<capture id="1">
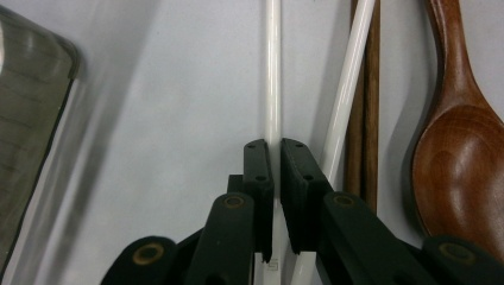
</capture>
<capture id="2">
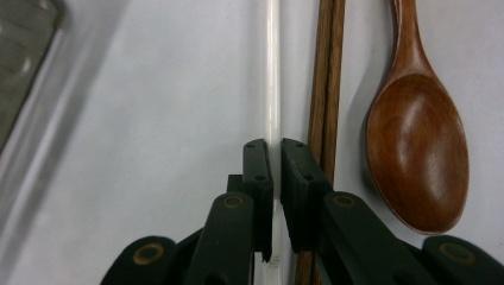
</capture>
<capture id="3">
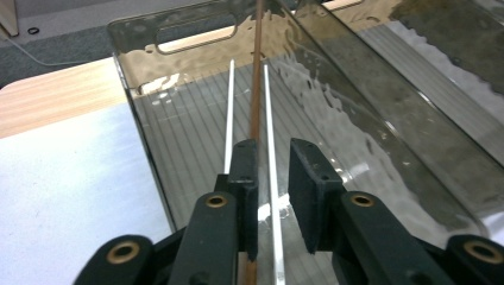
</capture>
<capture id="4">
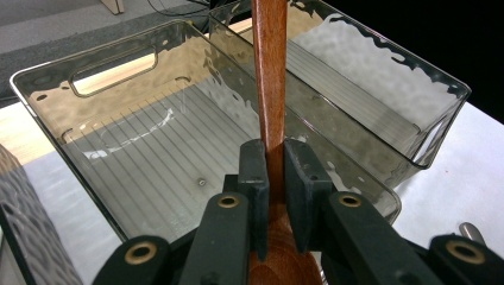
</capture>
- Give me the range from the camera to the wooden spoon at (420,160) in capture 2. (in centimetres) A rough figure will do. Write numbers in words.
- Eleven centimetres
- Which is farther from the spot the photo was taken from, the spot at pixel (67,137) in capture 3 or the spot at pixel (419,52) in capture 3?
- The spot at pixel (419,52) in capture 3
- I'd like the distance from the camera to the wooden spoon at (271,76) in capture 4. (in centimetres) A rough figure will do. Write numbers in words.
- Nine centimetres
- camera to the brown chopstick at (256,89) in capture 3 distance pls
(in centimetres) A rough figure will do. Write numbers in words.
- Twenty-eight centimetres
